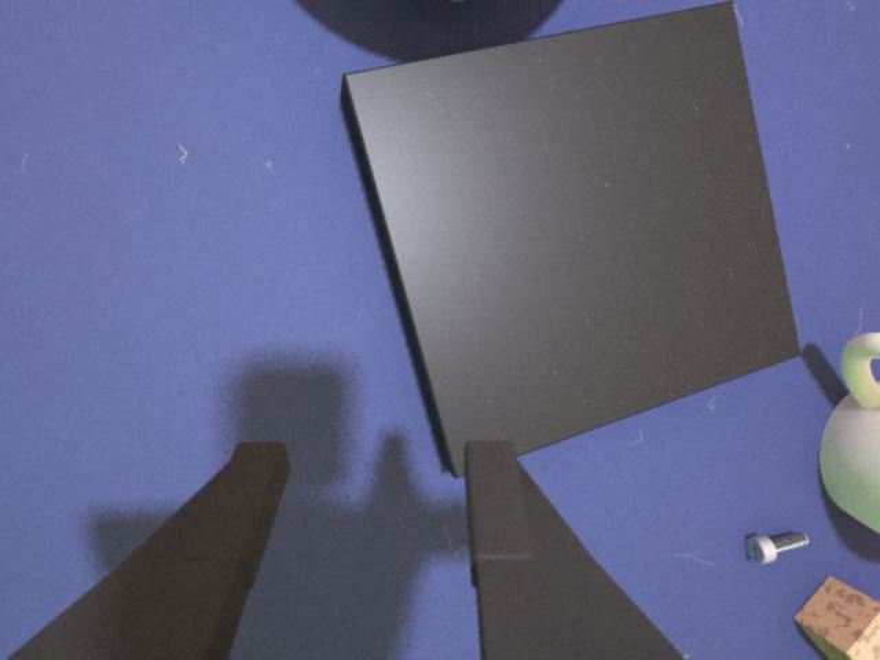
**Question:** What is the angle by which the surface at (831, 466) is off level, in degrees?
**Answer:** 77 deg

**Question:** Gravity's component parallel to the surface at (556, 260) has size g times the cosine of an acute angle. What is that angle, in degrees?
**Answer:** 90 deg

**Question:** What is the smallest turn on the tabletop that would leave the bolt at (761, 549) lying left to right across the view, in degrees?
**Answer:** 6 deg

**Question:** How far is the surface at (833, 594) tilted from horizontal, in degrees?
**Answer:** 90 deg

